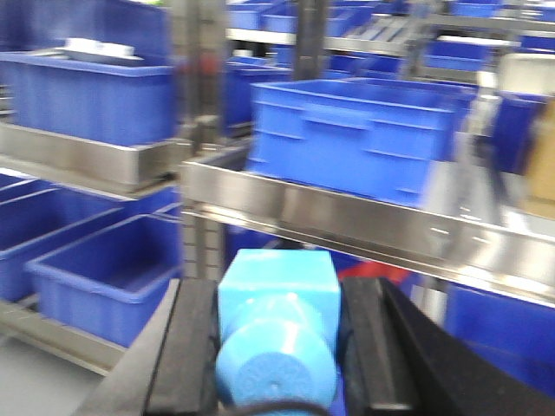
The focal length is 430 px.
What's the camera's distance to the block at column 276, row 299 (cm)? About 10.4cm.
Please tell me the depth of the spot at pixel column 113, row 385 as seen from the camera. Answer in cm. About 7.6cm.
Tell me the distance between the camera and the spot at pixel column 88, row 263. Answer in cm. About 130.2cm.
How far from the camera would you say the spot at pixel column 391, row 111 is (cm)? About 63.6cm.
How far off is the spot at pixel column 210, row 157 from whoever took this picture (cm)? About 81.8cm.
Of the two, the spot at pixel column 49, row 367 and the spot at pixel column 499, row 282, which is closest to the camera? The spot at pixel column 499, row 282.
